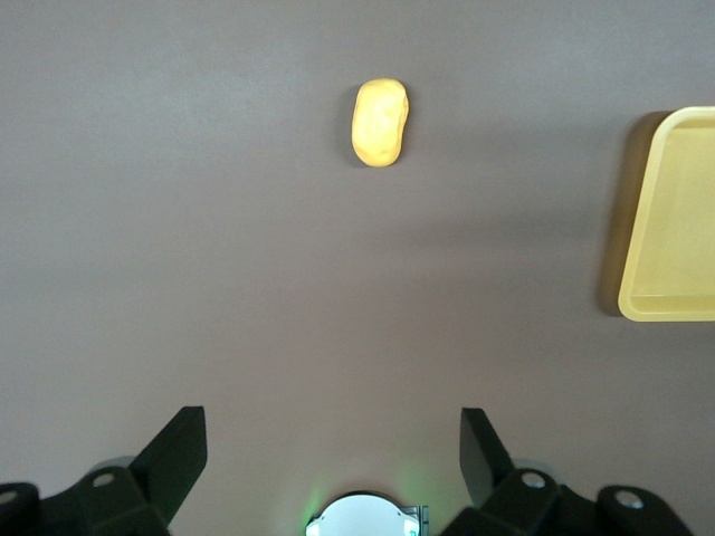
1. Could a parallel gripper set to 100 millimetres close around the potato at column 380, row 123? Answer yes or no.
yes
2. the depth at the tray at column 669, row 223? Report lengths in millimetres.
roughly 528 millimetres
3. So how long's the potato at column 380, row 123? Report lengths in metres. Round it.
roughly 0.09 metres
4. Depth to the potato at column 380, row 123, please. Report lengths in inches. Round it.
roughly 17 inches
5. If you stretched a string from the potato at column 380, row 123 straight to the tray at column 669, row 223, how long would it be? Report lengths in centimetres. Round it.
roughly 38 centimetres
